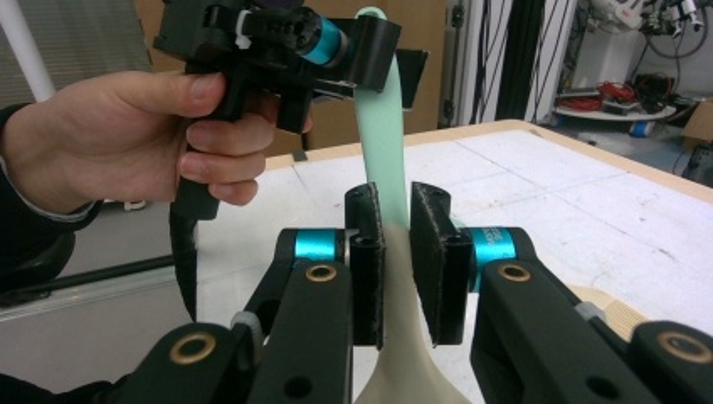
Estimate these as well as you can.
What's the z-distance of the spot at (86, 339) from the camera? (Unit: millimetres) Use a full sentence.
The z-distance from the camera to the spot at (86, 339) is 1045 millimetres.
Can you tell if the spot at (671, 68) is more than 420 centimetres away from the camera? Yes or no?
no
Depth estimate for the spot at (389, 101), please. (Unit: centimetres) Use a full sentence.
The distance between the lens and the spot at (389, 101) is 11.4 centimetres.
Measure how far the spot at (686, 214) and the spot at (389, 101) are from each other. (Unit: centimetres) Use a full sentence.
The segment joining the spot at (686, 214) and the spot at (389, 101) has a length of 40.8 centimetres.
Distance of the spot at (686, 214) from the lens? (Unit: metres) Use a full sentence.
The distance from the camera to the spot at (686, 214) is 0.363 metres.
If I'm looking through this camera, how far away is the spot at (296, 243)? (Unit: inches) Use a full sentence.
The estimated depth of the spot at (296, 243) from the camera is 3.2 inches.
